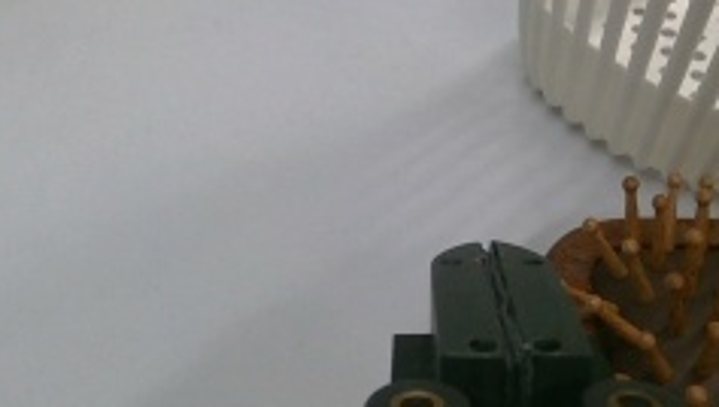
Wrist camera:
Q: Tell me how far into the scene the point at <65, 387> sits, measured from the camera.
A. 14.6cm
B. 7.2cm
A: A.
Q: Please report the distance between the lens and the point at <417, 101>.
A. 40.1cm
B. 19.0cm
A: B.
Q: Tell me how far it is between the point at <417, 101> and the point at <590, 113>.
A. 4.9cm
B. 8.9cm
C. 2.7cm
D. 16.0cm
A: A.
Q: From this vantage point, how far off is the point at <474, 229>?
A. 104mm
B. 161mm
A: B.
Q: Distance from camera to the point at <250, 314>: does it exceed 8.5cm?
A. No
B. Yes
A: B.
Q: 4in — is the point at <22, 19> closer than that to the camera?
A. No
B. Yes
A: A.
